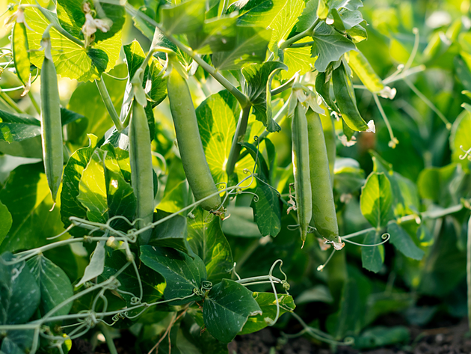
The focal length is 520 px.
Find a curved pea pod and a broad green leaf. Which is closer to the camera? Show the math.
Curved pea pod: at (51, 124), depth ≈ 21.6 cm
Broad green leaf: at (74, 185), depth ≈ 24.1 cm
Compare the depths: 21.6 < 24.1
Answer: curved pea pod
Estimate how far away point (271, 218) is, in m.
0.258
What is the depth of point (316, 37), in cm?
23.6
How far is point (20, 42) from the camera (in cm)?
22.1
